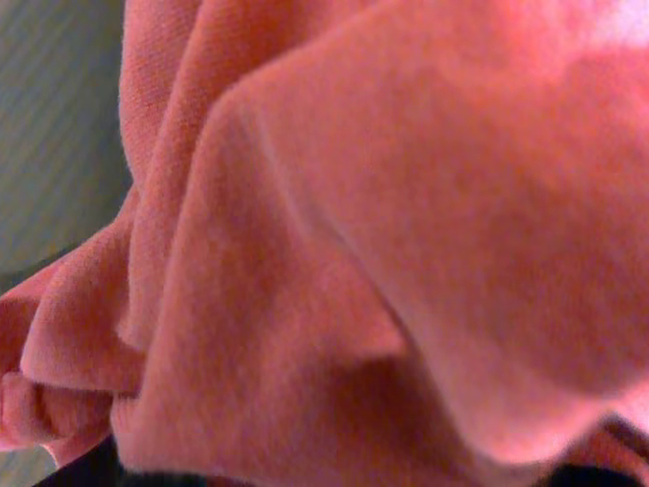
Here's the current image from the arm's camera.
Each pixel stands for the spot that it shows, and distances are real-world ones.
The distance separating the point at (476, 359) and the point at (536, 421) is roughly 10 mm.
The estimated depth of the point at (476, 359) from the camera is 52 mm.
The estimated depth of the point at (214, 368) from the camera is 57 mm.
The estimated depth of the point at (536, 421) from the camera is 52 mm.
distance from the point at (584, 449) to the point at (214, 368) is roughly 49 mm
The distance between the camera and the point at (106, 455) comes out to 61 mm.
